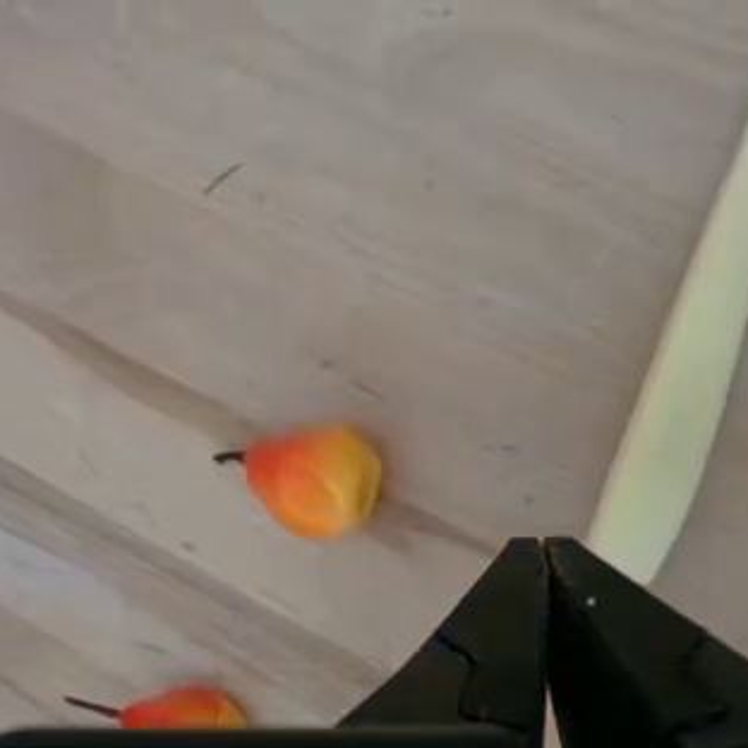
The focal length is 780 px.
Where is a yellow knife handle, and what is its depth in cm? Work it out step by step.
Position in the image: (674, 427)
Edge pixels: (664, 325), (736, 353)
Size in pixels = sqrt((736 - 664)**2 + (353 - 325)**2) = 77 px
True size ~ 1.7 cm
Distance = focal length * true size / size in pixels = 780 * 1.7 / 77 = 17.2 cm
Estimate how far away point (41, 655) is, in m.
0.241
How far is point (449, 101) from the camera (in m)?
0.179
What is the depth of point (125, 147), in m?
0.202
